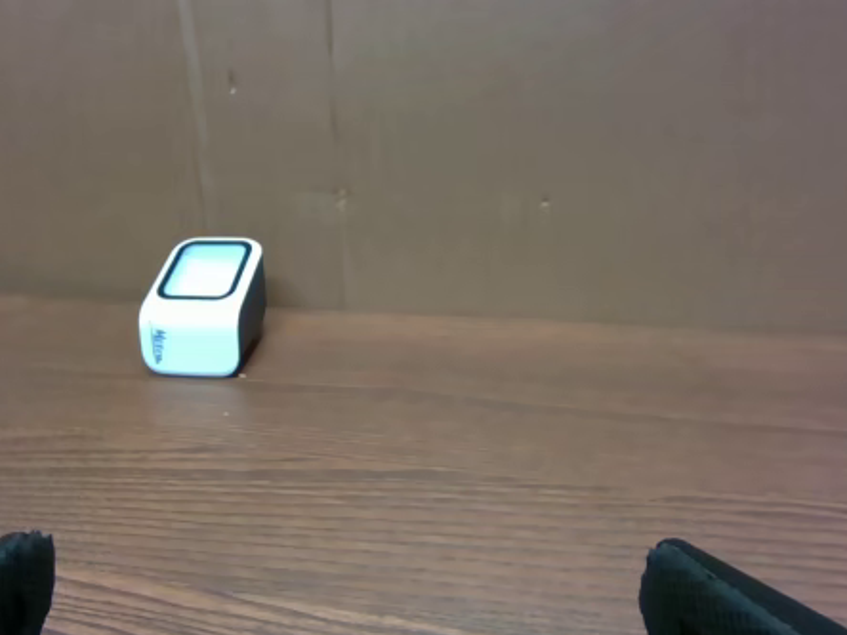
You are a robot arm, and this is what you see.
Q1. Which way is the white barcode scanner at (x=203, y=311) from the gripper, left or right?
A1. left

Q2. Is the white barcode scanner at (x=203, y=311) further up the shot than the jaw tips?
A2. yes

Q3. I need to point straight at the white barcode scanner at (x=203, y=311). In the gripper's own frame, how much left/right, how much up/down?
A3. 0.123 meters to the left, 0.119 meters down

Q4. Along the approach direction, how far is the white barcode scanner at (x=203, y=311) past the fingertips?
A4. 0.402 meters

